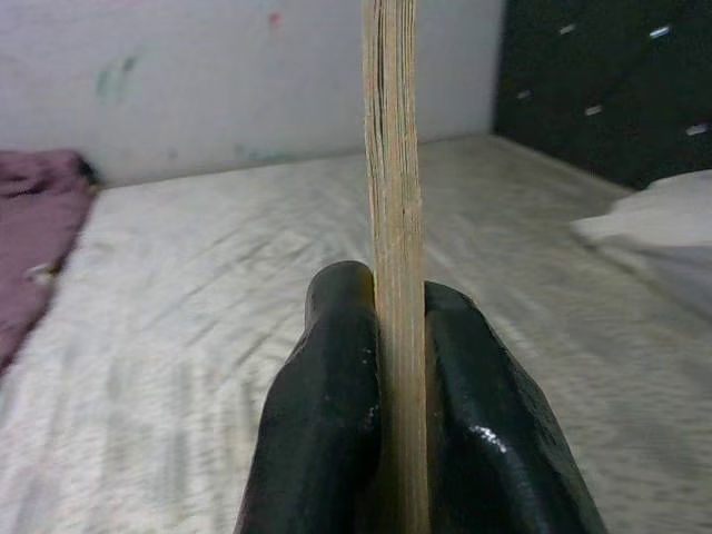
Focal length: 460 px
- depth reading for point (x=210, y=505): 46 cm
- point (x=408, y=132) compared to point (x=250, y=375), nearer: Point (x=408, y=132)
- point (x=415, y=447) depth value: 7 cm
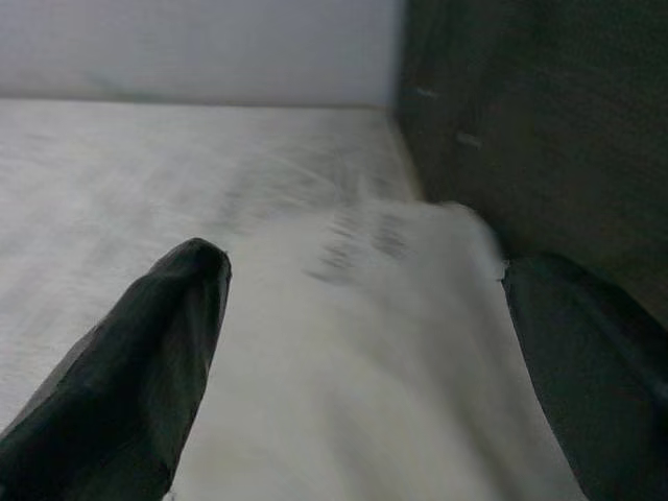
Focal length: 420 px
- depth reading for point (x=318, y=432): 22 cm
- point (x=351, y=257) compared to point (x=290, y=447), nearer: Point (x=290, y=447)
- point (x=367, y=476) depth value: 20 cm
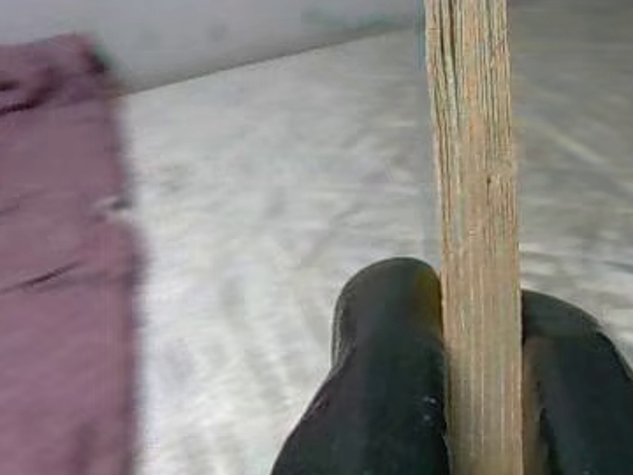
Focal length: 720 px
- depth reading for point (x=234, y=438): 59 cm
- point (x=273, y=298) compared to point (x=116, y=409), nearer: Point (x=116, y=409)
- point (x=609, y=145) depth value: 89 cm
